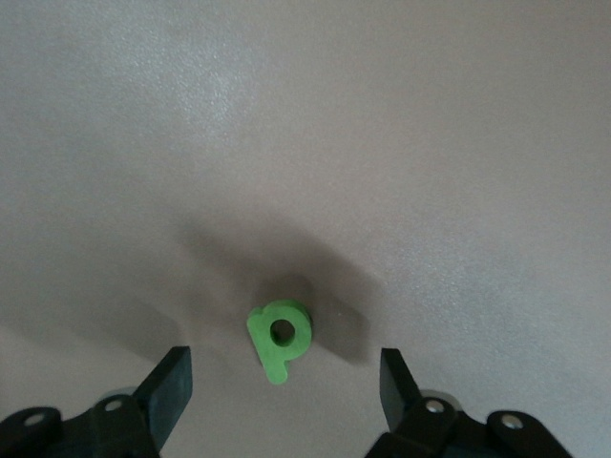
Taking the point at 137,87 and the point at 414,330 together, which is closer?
the point at 137,87

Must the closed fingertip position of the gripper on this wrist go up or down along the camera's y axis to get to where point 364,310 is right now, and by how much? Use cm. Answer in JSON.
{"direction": "up", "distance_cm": 2.9}

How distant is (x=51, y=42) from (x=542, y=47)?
0.190 m

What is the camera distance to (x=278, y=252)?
0.506 ft

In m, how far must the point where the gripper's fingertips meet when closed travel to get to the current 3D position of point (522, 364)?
0.108

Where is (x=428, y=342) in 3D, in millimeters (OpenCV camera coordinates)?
(53, 48, 163)

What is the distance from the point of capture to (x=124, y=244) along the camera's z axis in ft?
0.496

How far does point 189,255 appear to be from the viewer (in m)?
0.153

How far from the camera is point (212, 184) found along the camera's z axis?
149 millimetres

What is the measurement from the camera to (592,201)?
157 millimetres

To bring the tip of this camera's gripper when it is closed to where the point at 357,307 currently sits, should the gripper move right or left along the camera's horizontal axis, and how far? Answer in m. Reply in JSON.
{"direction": "right", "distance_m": 0.031}

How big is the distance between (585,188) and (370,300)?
103 mm

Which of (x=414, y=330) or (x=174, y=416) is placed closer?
(x=174, y=416)

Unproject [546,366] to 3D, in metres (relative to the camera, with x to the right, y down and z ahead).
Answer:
(0.109, 0.061, 0.168)

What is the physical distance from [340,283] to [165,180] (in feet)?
0.272

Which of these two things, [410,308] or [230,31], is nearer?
[230,31]

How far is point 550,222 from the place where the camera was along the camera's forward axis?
0.157m

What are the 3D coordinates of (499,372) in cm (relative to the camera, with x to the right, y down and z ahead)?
(8.7, 6.4, 16.7)

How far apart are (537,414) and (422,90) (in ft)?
0.515

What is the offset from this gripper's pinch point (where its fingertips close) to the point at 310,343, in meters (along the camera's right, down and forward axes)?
(0.011, -0.014, -0.003)

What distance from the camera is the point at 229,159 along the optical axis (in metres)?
0.147

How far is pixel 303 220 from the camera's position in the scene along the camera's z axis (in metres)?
0.153

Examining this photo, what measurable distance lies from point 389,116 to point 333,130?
0.023 metres

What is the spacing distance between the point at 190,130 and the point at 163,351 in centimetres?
9.4

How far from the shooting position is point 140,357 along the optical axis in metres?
0.159
